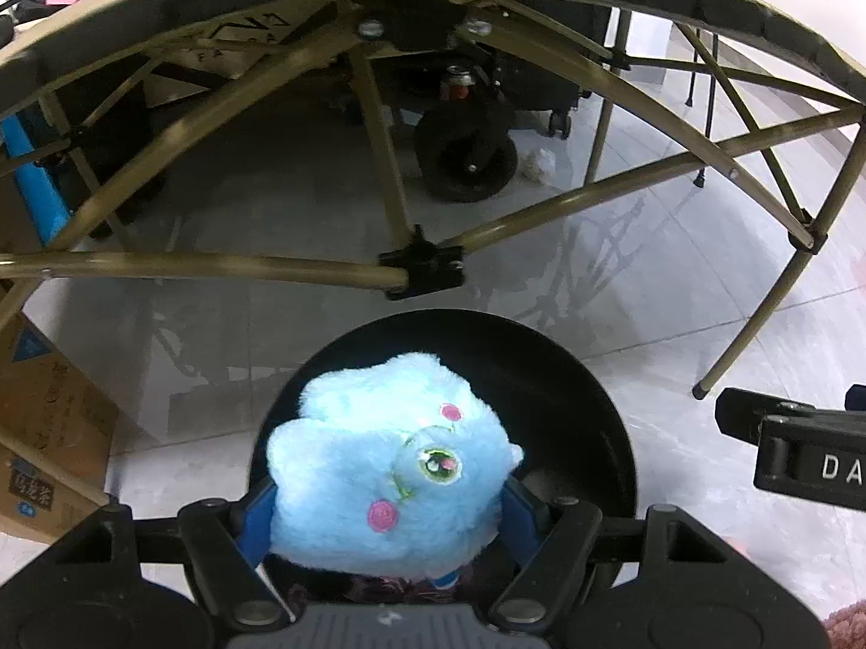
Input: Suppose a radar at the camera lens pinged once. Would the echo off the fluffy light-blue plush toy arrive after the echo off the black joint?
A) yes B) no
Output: B)
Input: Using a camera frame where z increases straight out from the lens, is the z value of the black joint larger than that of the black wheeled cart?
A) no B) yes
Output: A)
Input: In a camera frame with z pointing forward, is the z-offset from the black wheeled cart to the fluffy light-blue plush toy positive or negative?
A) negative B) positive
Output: A)
